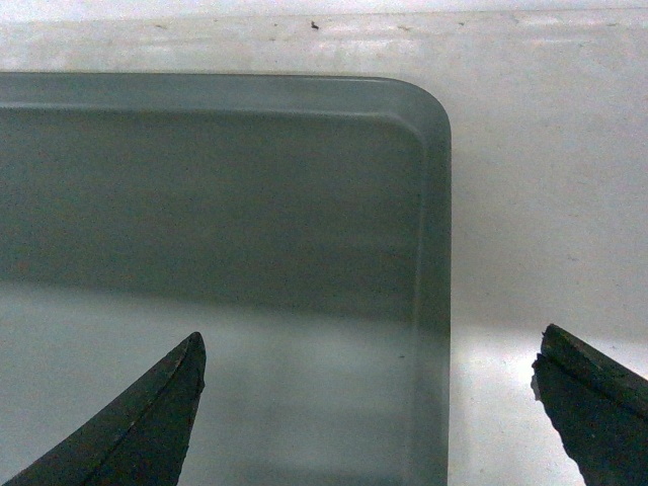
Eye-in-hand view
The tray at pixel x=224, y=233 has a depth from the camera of 169 mm.
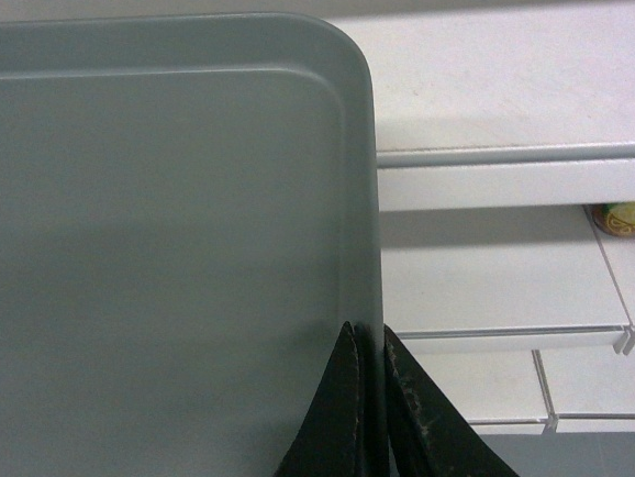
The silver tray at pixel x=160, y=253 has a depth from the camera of 119 mm.
